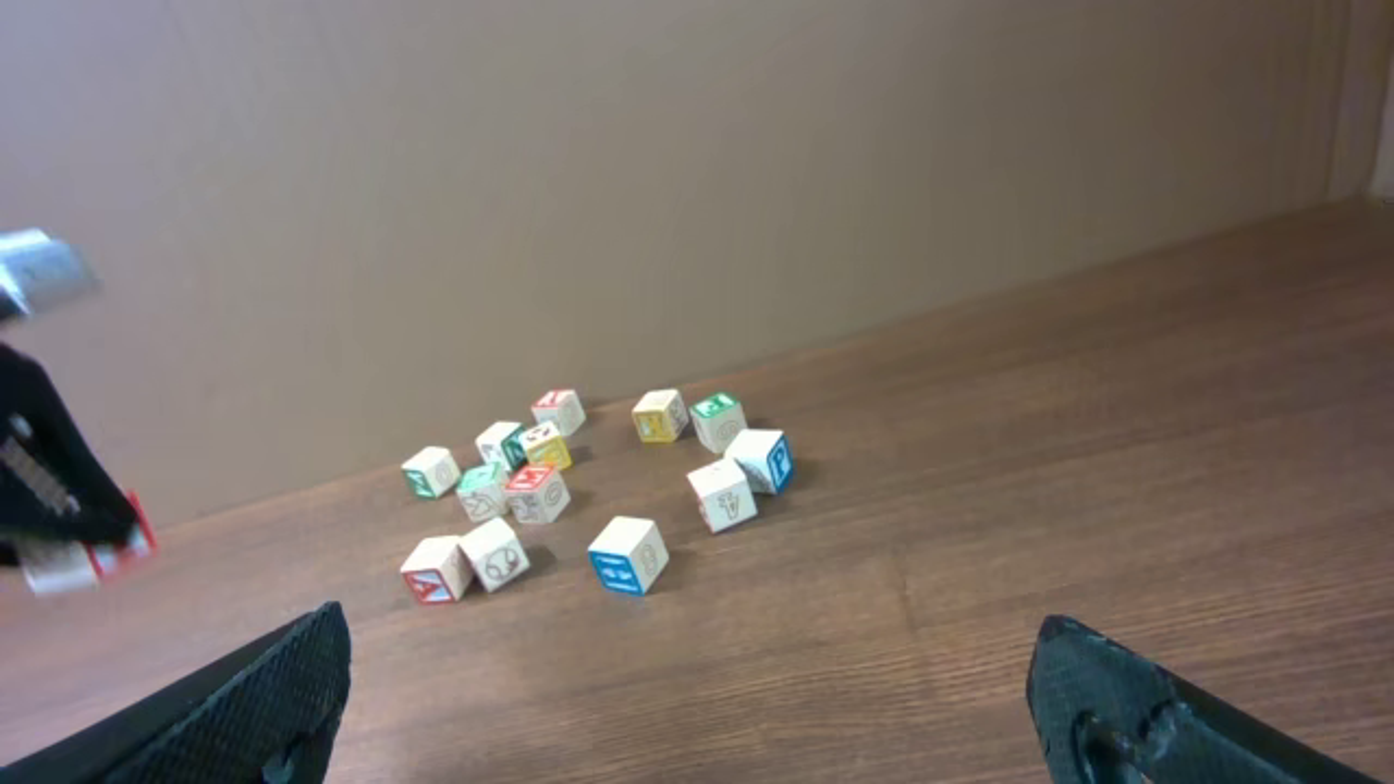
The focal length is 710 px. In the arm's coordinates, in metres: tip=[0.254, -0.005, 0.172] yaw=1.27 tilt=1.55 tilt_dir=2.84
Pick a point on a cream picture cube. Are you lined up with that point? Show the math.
Cream picture cube: pixel (491, 545)
Where the gripper would land, going straight down: below the image
Offset right in the image ≈ -0.176 m
Offset up in the image ≈ 0.280 m
Image right, in the arm's axes = (cos(yaw), sin(yaw)) = (cos(1.27), sin(1.27)) = (0.296, 0.955)
Image up, in the arm's axes = (-sin(yaw), cos(yaw)) = (-0.955, 0.296)
Move = offset right · image right + offset up · image up = -0.176 · (0.296, 0.955) + 0.280 · (-0.955, 0.296) = (-0.319, -0.085) m
Target = tip + move = (0.254, -0.005) + (-0.319, -0.085) = (-0.065, -0.090) m
Length of the move = √((-0.319)² + (-0.085)²) = 0.330 m
Lined up (within 0.02 m)? 0.330 ≥ 0.02, so no
